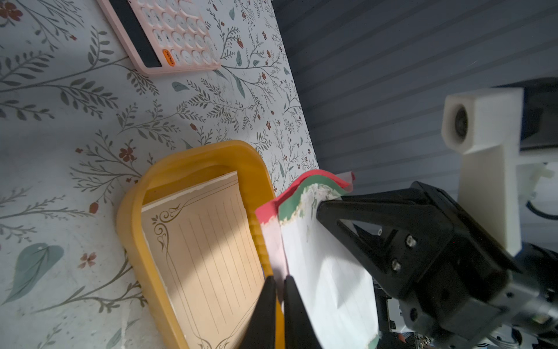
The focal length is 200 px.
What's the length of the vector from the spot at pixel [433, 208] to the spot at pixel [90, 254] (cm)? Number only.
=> 25.1
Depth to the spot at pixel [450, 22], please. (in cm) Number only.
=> 44.2
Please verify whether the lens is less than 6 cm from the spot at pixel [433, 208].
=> No
